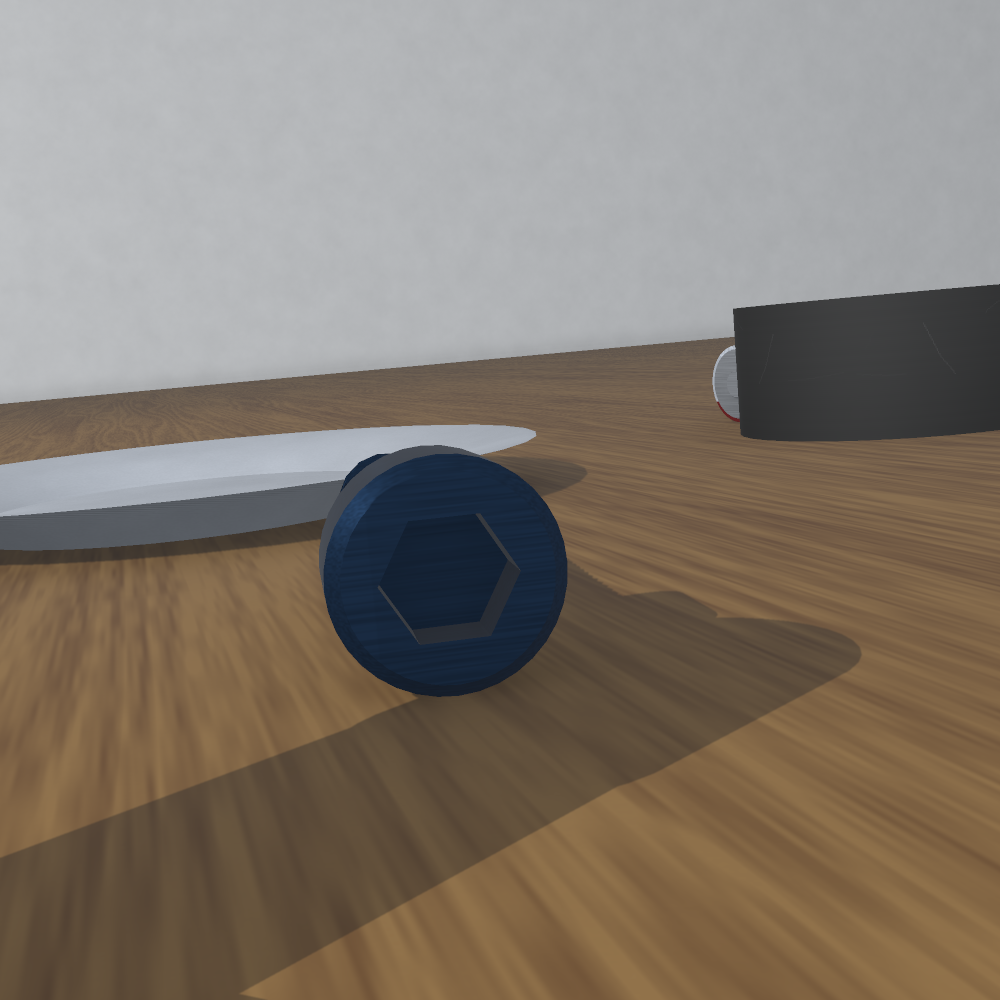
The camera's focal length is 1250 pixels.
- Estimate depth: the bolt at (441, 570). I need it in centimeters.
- 16.3cm
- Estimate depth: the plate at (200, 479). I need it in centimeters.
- 44.3cm
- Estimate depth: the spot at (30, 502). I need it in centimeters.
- 40.7cm
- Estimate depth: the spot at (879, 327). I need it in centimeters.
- 41.2cm
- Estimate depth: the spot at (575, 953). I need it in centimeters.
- 9.0cm
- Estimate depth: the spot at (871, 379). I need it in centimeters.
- 41.5cm
